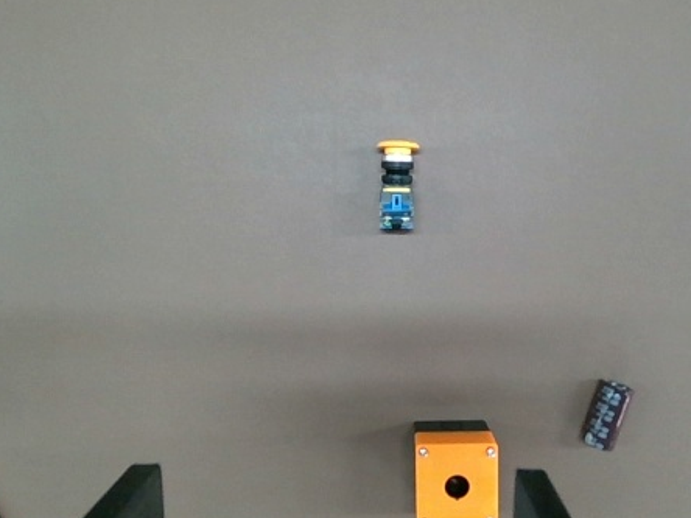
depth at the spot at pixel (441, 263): 56.7 cm
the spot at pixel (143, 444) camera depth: 60.4 cm
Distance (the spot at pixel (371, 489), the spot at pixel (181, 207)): 33.0 cm
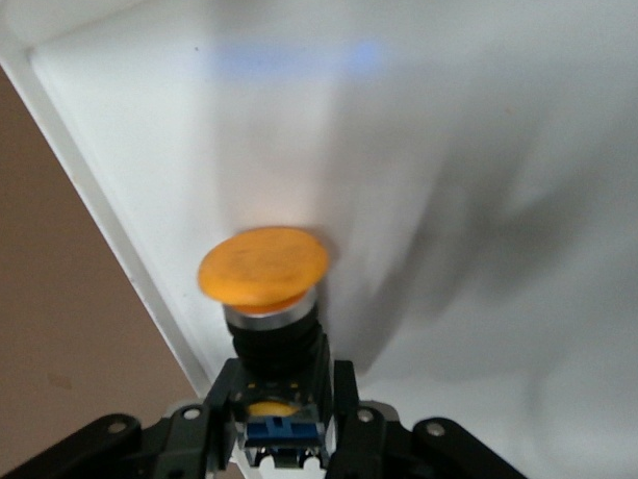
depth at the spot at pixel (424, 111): 11.2 cm
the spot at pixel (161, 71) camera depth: 11.5 cm
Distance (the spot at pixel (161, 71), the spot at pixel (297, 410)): 10.8 cm
